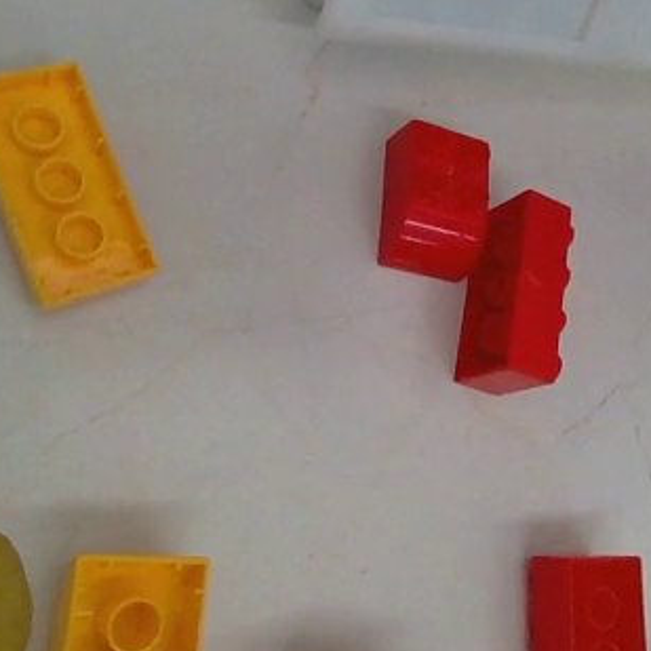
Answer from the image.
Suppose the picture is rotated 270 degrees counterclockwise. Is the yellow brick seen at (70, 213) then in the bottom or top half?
top
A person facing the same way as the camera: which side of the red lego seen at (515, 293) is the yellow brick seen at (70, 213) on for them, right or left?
left
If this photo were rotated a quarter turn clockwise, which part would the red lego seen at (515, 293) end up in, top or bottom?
bottom
